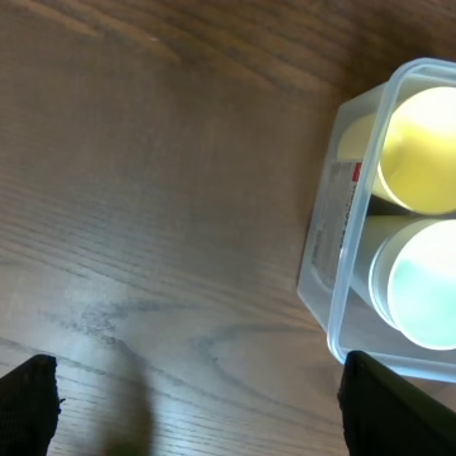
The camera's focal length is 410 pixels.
- my fingertips and the yellow cup near x=442, y=150, less than 20cm apart?
- no
